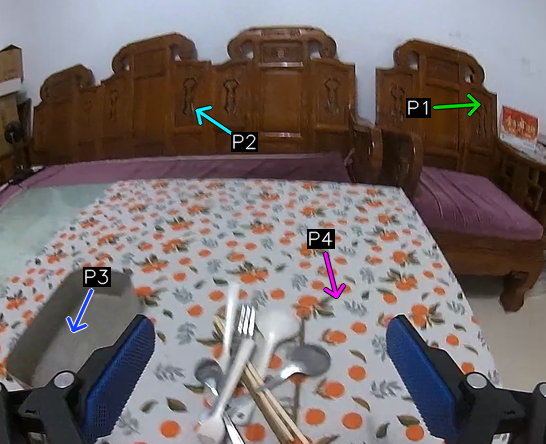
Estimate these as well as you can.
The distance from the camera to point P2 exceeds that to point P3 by 103.7 cm.
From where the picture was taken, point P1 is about 114.1 cm away.
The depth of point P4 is 40.1 cm.
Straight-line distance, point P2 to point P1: 145.7 cm.
